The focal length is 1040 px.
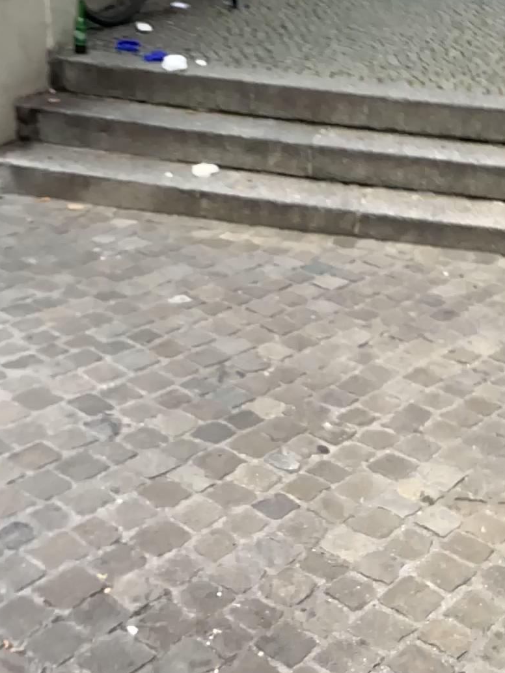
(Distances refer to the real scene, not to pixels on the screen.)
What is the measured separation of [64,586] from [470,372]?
131 cm

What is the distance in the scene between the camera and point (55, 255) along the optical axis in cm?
342

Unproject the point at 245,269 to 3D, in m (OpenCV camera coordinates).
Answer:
(-0.02, -0.22, 3.36)

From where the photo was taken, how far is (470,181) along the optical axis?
12.8ft

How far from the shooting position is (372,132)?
4.10 m

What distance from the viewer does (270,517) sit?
84.7 inches

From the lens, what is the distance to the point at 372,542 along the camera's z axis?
6.84ft

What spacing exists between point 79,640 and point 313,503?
24.1 inches

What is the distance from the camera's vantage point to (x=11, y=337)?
285 centimetres

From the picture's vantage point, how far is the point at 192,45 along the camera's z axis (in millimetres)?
4768

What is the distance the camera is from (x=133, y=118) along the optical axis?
167 inches

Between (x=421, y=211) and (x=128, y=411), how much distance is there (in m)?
1.65

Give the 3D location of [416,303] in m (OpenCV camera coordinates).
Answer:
(0.50, -0.10, 3.17)

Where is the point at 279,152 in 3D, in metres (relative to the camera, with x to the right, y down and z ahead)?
(0.11, -0.73, 4.11)

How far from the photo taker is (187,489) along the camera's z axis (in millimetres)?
2231
